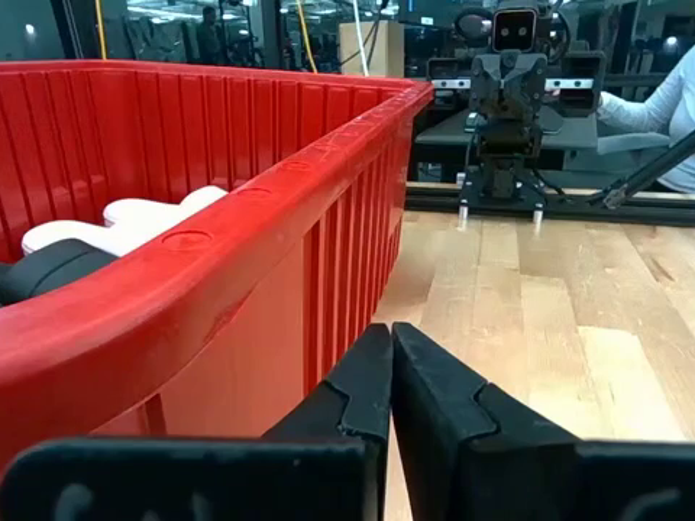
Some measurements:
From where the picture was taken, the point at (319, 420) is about 6.2 centimetres away.
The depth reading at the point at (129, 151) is 64.3 centimetres.
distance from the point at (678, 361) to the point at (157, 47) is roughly 433.2 centimetres
